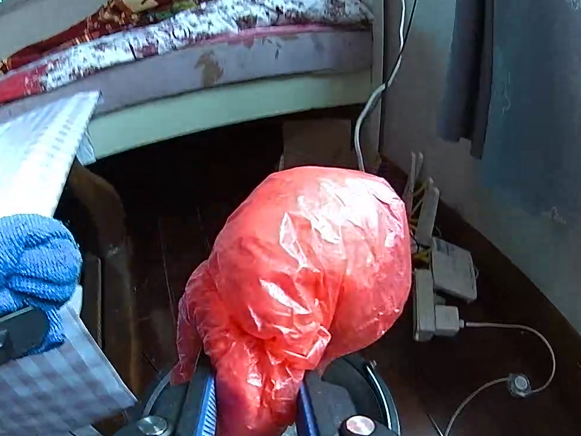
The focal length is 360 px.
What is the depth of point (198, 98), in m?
0.742
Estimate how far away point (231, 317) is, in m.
0.101
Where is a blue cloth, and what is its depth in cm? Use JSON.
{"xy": [22, 265], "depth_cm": 11.4}
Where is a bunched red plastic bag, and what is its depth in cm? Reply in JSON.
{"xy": [301, 283], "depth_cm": 9.5}
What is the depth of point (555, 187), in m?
0.326
